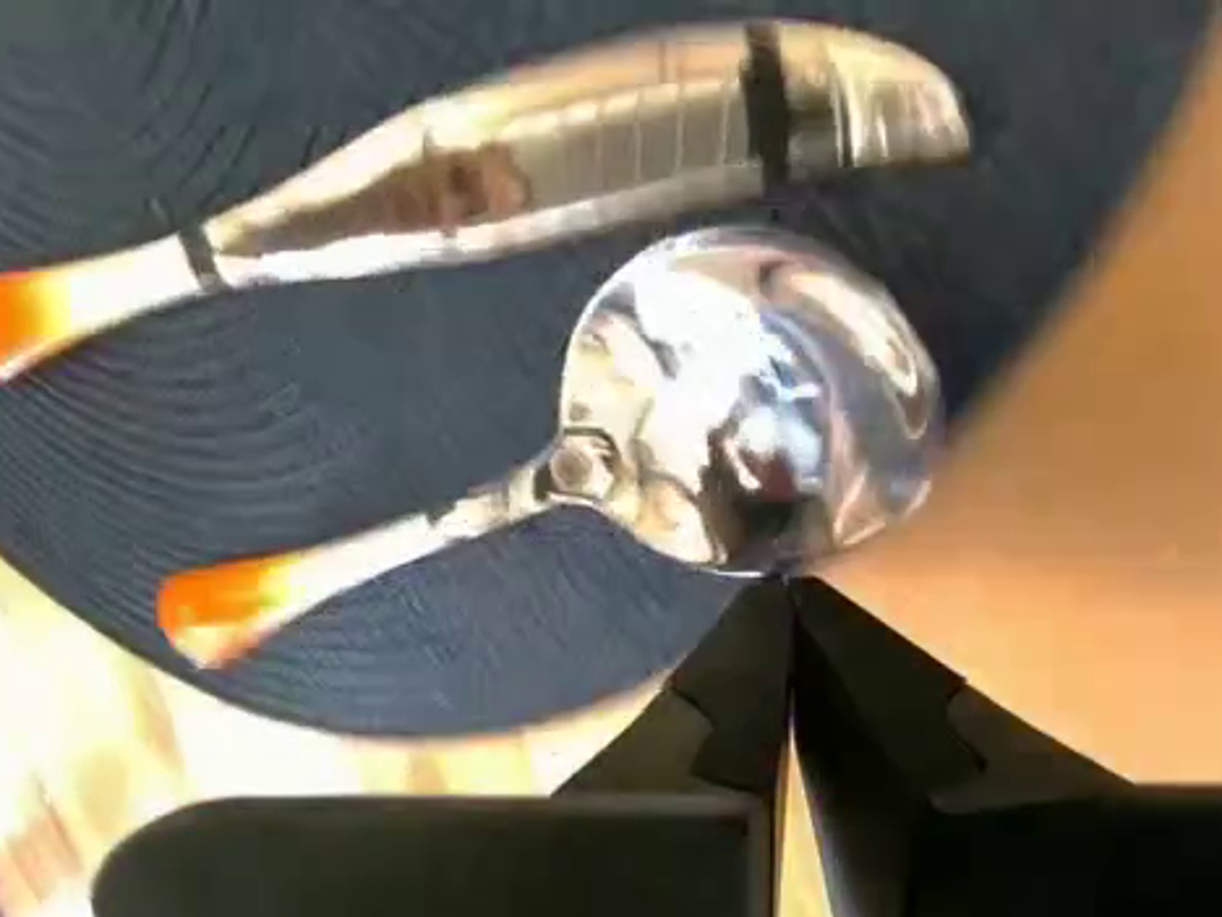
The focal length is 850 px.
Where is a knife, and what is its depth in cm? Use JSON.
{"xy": [471, 171], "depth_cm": 12.0}
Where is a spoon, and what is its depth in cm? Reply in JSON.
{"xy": [719, 429], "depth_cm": 10.7}
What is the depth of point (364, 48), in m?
0.122
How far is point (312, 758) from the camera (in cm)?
20.4
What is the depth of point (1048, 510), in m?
0.104
